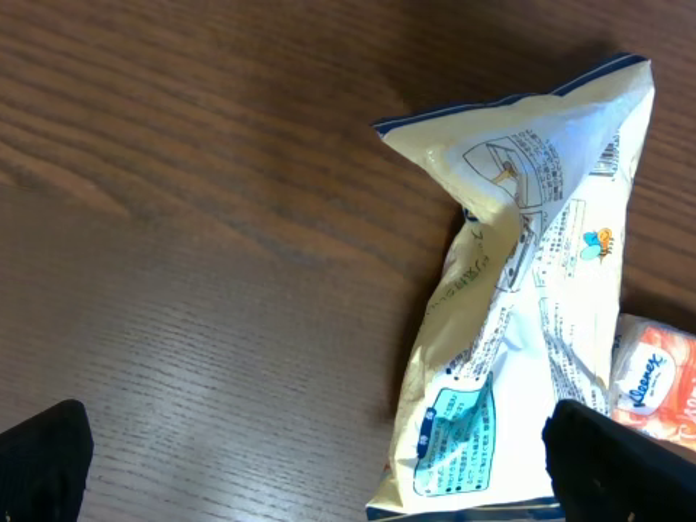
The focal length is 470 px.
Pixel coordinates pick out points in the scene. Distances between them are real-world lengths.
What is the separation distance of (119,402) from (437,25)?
0.253 m

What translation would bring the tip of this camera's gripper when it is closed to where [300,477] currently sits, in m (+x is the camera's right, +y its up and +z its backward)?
(-0.018, -0.082, -0.155)

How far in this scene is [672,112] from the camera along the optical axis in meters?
0.264

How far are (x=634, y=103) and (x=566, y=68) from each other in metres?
0.061

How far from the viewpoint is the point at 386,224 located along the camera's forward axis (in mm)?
247

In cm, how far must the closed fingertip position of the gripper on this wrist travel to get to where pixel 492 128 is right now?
13.5

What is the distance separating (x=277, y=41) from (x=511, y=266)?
0.158m

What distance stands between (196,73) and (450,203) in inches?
5.71

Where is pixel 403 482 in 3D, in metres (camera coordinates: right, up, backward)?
(0.024, -0.096, -0.206)

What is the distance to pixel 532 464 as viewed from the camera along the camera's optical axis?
0.208 meters

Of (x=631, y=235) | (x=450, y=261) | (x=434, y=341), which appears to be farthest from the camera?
(x=631, y=235)

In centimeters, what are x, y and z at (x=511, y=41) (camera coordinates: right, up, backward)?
(8.4, 11.4, -24.9)

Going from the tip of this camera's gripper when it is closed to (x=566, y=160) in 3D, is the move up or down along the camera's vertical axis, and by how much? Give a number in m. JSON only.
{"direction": "up", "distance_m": 0.071}

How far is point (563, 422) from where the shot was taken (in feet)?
0.296

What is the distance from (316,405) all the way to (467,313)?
0.098 m

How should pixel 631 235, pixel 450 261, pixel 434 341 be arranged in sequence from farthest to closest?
1. pixel 631 235
2. pixel 450 261
3. pixel 434 341

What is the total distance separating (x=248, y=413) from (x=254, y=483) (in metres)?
0.038

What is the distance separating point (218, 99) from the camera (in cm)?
23.1

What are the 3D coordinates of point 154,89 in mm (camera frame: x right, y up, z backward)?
(-96, 85, -227)

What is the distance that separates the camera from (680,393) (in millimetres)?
243

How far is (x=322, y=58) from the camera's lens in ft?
0.777

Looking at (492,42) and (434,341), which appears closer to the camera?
(434,341)

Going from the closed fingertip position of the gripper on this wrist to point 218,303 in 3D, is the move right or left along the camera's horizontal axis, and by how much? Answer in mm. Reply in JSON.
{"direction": "left", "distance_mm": 59}

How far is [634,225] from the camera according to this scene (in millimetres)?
266

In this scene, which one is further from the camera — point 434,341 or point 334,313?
point 334,313

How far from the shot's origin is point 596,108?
0.194m
